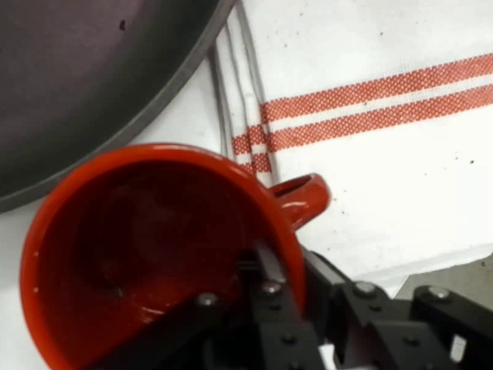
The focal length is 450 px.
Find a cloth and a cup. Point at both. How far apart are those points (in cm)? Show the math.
Cloth: at (373, 87), depth ≈ 22.4 cm
Cup: at (149, 220), depth ≈ 20.5 cm
Difference in the image plane ≈ 12.9 cm
Depth difference = 22.4 - 20.5 = 1.9 cm
Total distance = sqrt(difference in the image plane^2 + depth difference^2) = sqrt(12.9^2 + 1.9^2) = 13.0 cm
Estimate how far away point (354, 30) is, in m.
0.22
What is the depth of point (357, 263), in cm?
22.4
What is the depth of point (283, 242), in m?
0.15
